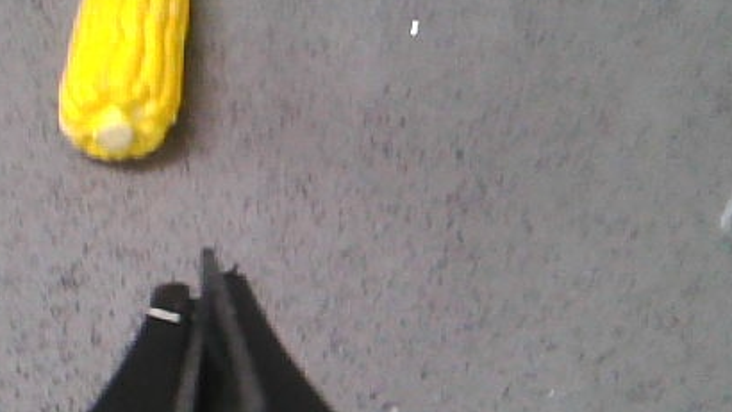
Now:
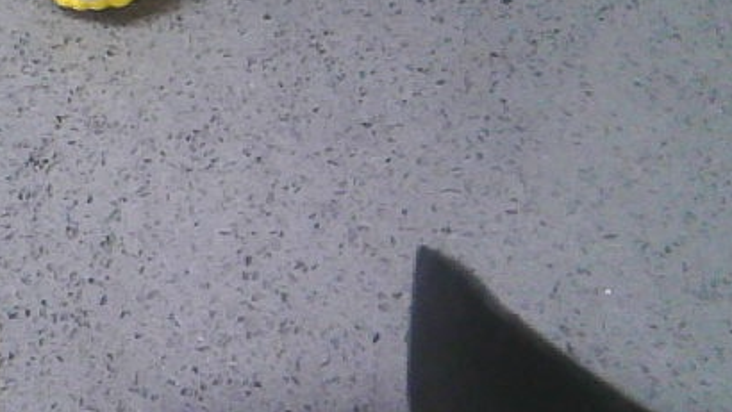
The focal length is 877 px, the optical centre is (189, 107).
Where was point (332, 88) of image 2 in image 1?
[316, 223]
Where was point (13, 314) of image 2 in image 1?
[45, 410]
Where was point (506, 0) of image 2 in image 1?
[459, 154]
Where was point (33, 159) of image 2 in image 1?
[63, 280]
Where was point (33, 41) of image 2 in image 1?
[65, 185]
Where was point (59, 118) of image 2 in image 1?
[87, 247]
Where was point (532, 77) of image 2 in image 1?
[483, 216]
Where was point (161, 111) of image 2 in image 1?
[172, 241]
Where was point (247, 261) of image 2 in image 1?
hidden
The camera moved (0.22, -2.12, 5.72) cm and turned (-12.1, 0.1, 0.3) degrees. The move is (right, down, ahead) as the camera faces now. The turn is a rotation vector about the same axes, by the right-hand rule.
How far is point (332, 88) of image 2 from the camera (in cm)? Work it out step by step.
In image 1: (316, 223)
Lens distortion: small
Corrected for the turn = (316, 223) rotated by (12.1, -0.1, -0.3) degrees = (314, 36)
Shift in y = 36 − 88 = -52 px
Pixels from centre = 36 − 107 = -71 px
Depth = (focal length × move down − pixels from centre × move ahead) / shift = (877 × (-2.12) − (-71) × 5.72) / (-52) = (-1859.24 − (-406.12)) / (-52) = -1453.12 / (-52) = 27.9 cm
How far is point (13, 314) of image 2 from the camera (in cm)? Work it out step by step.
In image 1: (45, 410)
Lens distortion: small
Corrected for the turn = (45, 410) rotated by (12.1, -0.1, -0.3) degrees = (51, 215)
Shift in y = 215 − 314 = -99 px
Pixels from centre = 215 − 107 = 108 px
Depth = (focal length × move down − pixels from centre × move ahead) / shift = (877 × (-2.12) − 108 × 5.72) / (-99) = (-1859.24 − 617.76) / (-99) = -2477 / (-99) = 25.0 cm
